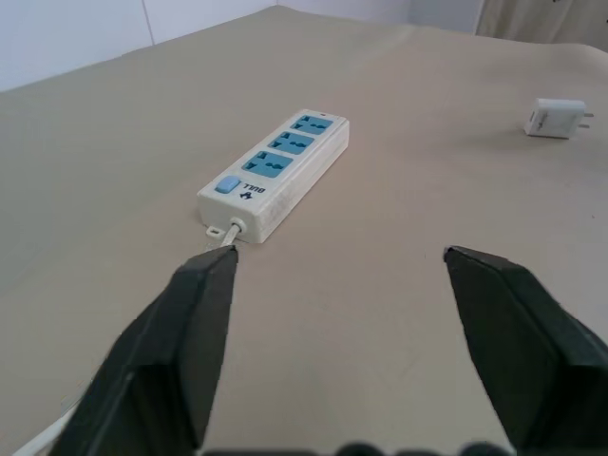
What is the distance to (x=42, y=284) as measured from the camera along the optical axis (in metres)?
0.26

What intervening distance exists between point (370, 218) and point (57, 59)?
536 mm

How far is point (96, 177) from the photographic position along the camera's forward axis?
1.181 feet

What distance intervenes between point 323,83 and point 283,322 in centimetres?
40.3

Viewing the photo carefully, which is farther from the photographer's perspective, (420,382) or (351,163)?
(351,163)

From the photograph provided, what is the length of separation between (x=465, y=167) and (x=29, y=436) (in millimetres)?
385

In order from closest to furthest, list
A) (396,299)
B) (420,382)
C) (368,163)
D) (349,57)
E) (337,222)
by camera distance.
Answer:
(420,382), (396,299), (337,222), (368,163), (349,57)

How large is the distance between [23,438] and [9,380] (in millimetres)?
40

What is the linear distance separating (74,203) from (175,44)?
479 mm

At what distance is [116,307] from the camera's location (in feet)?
0.81

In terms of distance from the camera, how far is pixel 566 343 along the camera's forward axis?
0.06 m

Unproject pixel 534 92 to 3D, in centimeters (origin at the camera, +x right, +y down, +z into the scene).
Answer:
(31.3, -18.6, 50.1)

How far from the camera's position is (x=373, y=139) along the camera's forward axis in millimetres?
409

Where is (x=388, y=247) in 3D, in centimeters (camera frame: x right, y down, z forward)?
(6.4, 1.4, 28.4)

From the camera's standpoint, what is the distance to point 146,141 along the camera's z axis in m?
0.41

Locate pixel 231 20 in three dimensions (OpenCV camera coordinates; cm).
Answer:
(-15.7, -45.5, 80.3)

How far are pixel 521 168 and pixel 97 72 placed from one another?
23.95 inches

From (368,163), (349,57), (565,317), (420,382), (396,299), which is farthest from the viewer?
(349,57)

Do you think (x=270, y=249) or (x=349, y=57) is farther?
(x=349, y=57)

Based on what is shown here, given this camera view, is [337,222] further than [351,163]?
No

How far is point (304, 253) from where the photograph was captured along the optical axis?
282 millimetres

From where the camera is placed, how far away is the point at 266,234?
29.0cm

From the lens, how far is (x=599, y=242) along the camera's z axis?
284 mm
